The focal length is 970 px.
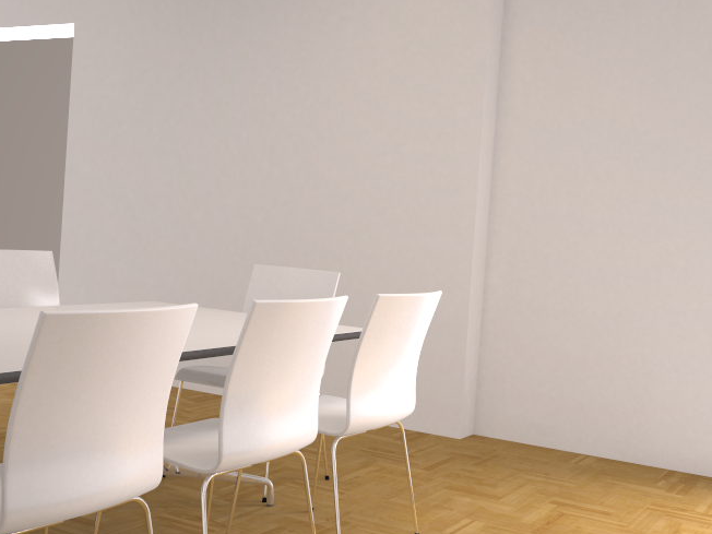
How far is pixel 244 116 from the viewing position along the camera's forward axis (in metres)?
6.16

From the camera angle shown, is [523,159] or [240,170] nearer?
[523,159]

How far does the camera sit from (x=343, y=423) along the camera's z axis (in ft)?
11.0

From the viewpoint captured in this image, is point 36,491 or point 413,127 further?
point 413,127

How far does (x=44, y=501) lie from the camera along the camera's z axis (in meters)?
2.06

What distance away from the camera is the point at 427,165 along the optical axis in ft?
18.0

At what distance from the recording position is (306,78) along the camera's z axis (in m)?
5.91

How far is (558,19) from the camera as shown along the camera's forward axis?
5.28 meters

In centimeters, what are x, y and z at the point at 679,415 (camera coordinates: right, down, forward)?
(166, 76, 496)

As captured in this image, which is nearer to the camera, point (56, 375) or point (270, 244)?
point (56, 375)

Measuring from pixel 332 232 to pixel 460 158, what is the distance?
3.05ft

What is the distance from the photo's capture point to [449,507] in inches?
159

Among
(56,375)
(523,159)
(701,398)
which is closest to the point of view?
(56,375)

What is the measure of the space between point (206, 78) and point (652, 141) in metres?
2.89

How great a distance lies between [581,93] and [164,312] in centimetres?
360

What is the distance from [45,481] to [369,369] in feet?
4.46

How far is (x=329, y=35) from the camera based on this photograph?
5824 millimetres

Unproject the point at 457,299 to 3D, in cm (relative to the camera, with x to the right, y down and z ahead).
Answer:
(56, 18, 540)

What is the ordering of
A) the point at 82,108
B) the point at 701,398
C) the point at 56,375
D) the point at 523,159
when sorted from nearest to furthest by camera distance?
1. the point at 56,375
2. the point at 701,398
3. the point at 523,159
4. the point at 82,108

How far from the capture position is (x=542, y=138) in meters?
5.33

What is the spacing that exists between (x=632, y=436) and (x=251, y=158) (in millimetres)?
2832

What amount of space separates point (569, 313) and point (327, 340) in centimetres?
264

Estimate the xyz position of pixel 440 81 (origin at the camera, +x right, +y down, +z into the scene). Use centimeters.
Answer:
(48, -105, 545)
